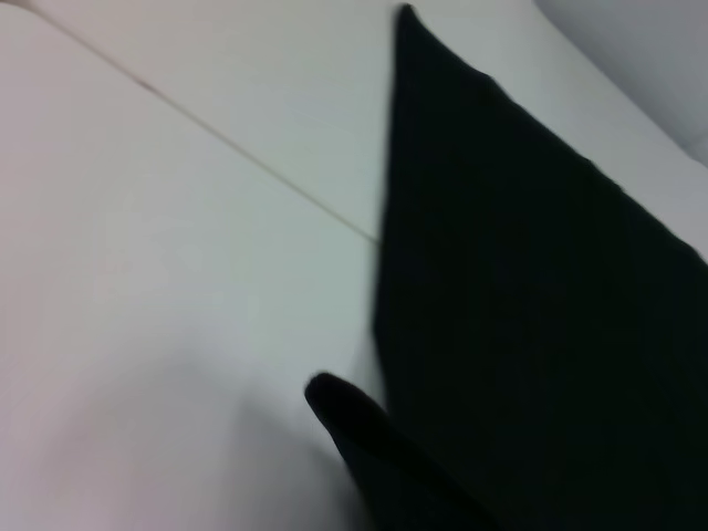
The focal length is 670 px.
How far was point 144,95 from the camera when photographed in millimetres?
326

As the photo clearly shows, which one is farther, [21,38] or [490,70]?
[490,70]

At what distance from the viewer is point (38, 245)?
0.818 ft

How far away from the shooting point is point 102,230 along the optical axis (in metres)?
0.27

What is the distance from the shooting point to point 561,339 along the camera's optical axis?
455mm

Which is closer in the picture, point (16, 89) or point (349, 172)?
point (16, 89)

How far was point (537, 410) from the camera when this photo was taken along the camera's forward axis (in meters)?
0.39

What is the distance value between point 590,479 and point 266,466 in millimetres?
220

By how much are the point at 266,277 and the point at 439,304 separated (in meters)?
0.12

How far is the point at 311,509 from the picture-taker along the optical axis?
0.27m

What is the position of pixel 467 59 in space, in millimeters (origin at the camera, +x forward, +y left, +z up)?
(619, -110, 192)

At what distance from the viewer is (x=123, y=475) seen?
22.5cm

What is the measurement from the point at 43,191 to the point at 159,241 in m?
0.05

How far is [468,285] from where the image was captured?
1.358 ft

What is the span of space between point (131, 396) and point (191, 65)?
0.20 metres

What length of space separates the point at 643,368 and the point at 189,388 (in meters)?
0.38

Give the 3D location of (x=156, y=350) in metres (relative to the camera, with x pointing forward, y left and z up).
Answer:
(0.258, 0.072, -0.031)

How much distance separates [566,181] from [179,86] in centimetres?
38.2

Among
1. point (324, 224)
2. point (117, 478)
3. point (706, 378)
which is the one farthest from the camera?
point (706, 378)

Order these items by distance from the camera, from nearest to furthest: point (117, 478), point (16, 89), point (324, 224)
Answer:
1. point (117, 478)
2. point (16, 89)
3. point (324, 224)

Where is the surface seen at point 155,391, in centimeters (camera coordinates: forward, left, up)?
(24.9, 7.0, -4.5)

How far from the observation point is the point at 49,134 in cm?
27.8

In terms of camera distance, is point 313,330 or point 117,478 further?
point 313,330
